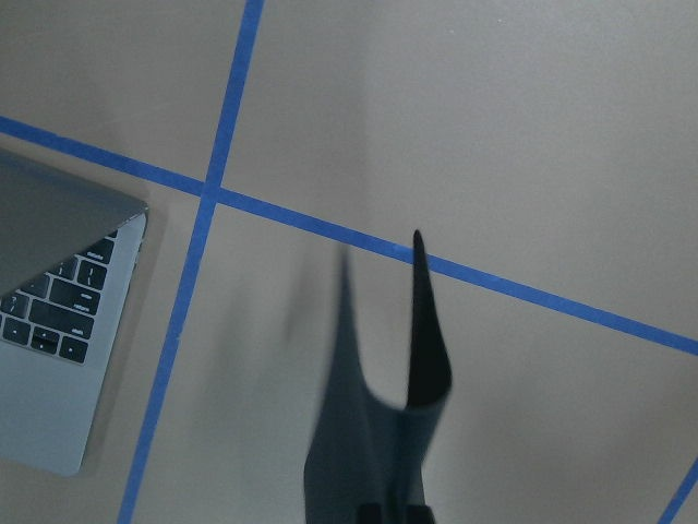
- Quick one: depth of point column 384, row 340? (in m)
= 0.346
- Compute the depth of point column 338, row 90 in camera coordinates. (in m)
= 0.302
- Using depth, how far is point column 384, row 340 from point column 124, row 239? (in m)
= 0.182
- If you measured straight from point column 496, row 433 to point column 338, row 90 with a ruler, what would you get? (in m)
= 0.263
